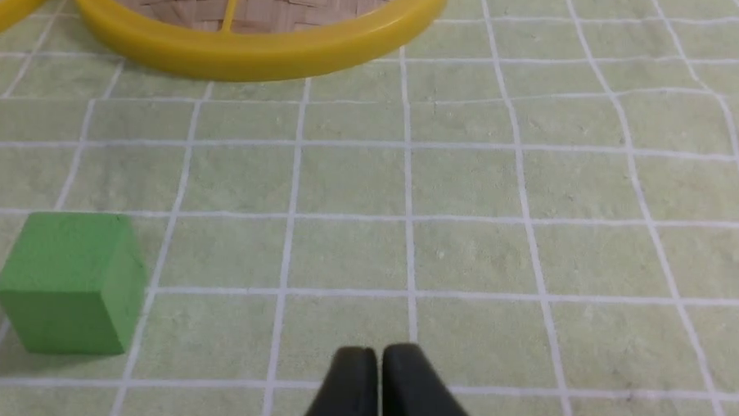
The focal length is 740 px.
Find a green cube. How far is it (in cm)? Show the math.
Location: (70, 284)
Opposite edges: (69, 353), (72, 213)
Size in the image = √((72 − 69)² + (353 − 213)²) = 140 px
True size ≈ 4.7 cm
Distance from the camera = focal length × true size / size in the image = 740 × 4.7 / 140 = 24.8 cm
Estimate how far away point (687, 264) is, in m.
0.28
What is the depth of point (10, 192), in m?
0.32
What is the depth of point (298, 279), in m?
0.28
